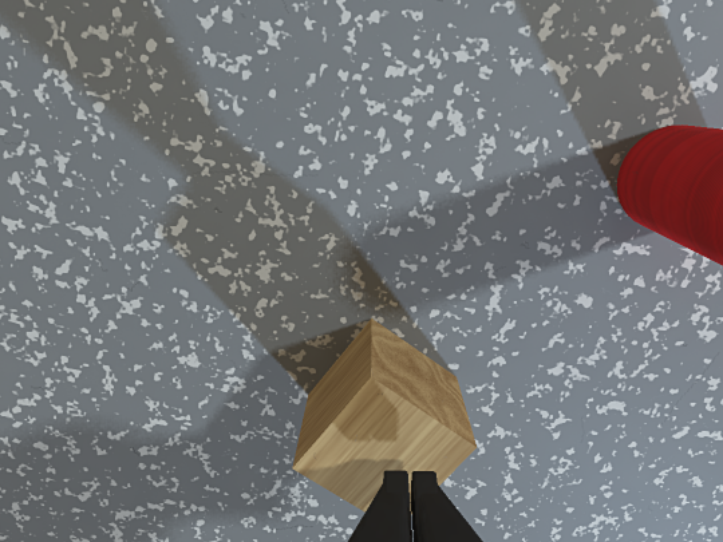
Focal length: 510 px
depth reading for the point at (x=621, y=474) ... 18.9 centimetres
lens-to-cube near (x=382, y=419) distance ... 14.0 centimetres
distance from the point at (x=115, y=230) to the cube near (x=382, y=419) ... 10.1 centimetres
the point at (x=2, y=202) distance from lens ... 16.1 centimetres
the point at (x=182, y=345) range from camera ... 17.6 centimetres
